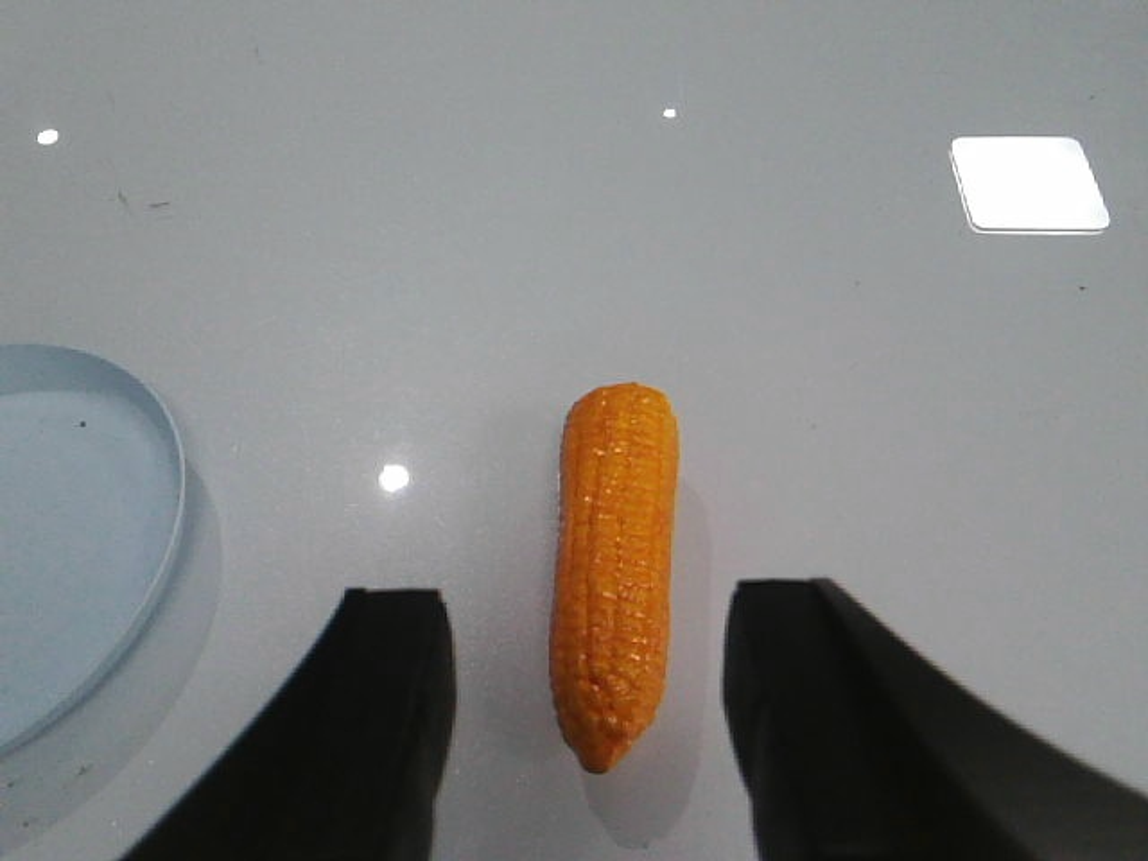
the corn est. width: 3.6 cm.
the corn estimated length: 13.5 cm.
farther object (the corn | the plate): The plate.
